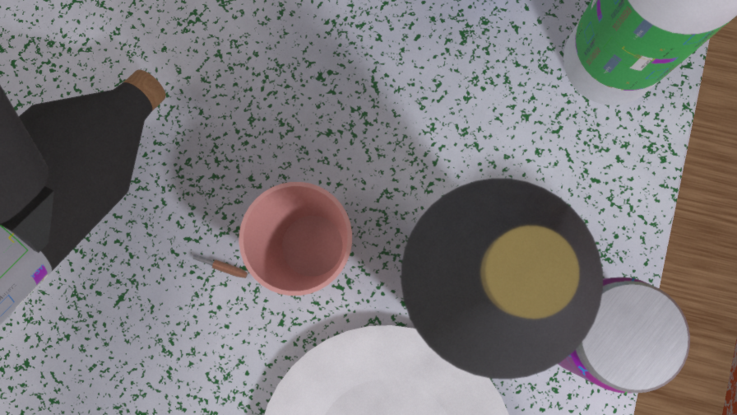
For this image, is the cup at (295, 238) less than 1.1 m away from the camera? Write 1 for yes and 0 for no. 1
For this image, is pixel (33, 137) less than 0.3 m away from the camera? Write 1 for yes and 0 for no. 0
For this image, is the plug at (222, 267) less than 0.3 m away from the camera? Write 1 for yes and 0 for no. 0
For this image, is pixel (561, 257) less than 0.5 m away from the camera? Write 1 for yes and 0 for no. 1
For this image, is the jar at (632, 339) less than 0.5 m away from the camera? Write 1 for yes and 0 for no. 1
